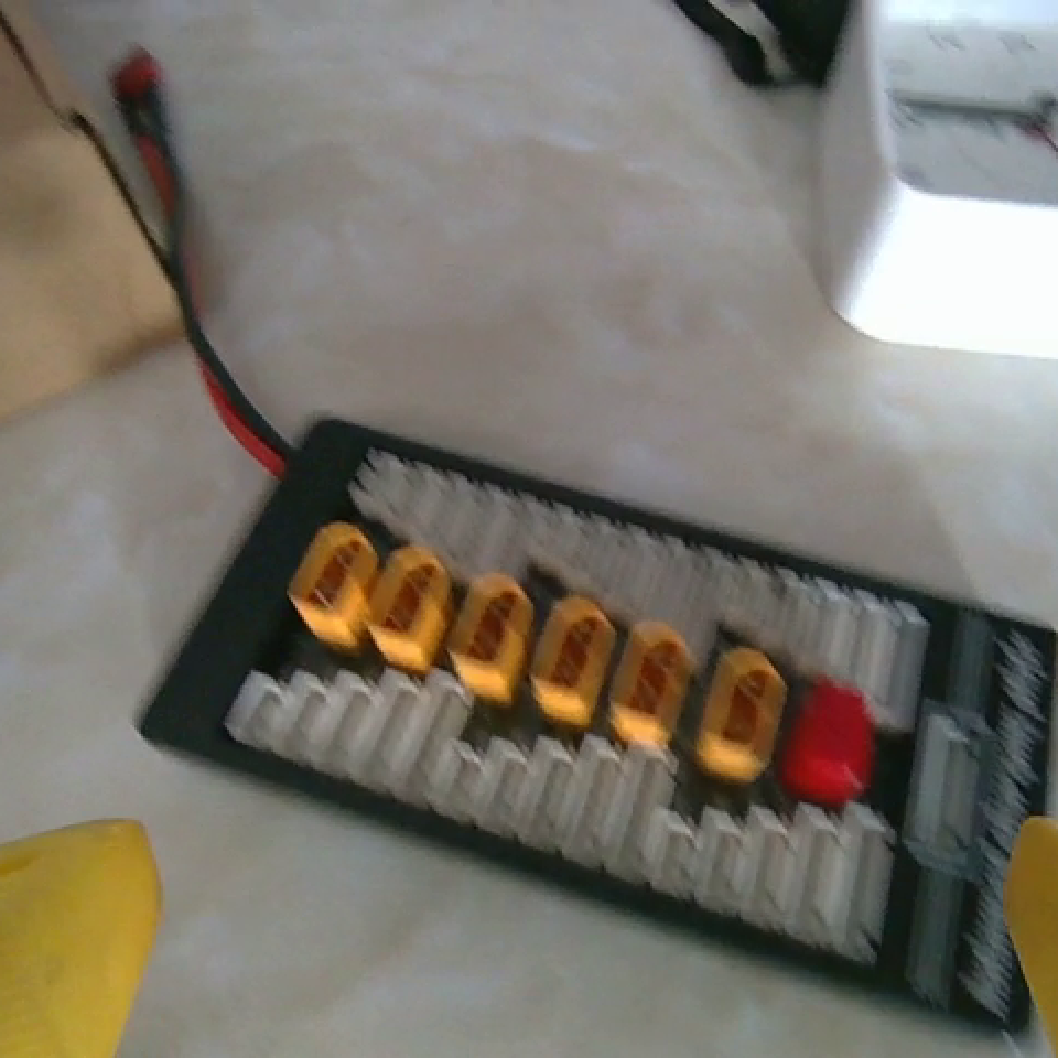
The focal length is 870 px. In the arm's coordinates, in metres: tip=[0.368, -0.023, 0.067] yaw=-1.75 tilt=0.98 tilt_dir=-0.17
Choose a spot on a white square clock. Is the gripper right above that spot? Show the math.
White square clock: at (1032, 186)
Going straight down, the gripper lands at: (586, 914)
Gap right in the image ≈ 0.097 m
Gap up in the image ≈ 0.143 m
Image right, in the arm's axes = (cos(yaw), sin(yaw)) = (cos(-1.75), sin(-1.75)) = (-0.178, -0.984)
Image up, in the arm's axes = (-sin(yaw), cos(yaw)) = (0.984, -0.178)
Move = gap right * image right + gap up * image up = 0.097 * (-0.178, -0.984) + 0.143 * (0.984, -0.178) = (0.123, -0.121) m
Goal = tip + move = (0.368, -0.023) + (0.123, -0.121) = (0.491, -0.144) m
Distance to move = sqrt(0.123^2 + (-0.121)^2) = 0.173 m
Lined up (within 0.02 m)? 0.173 >= 0.02, so no
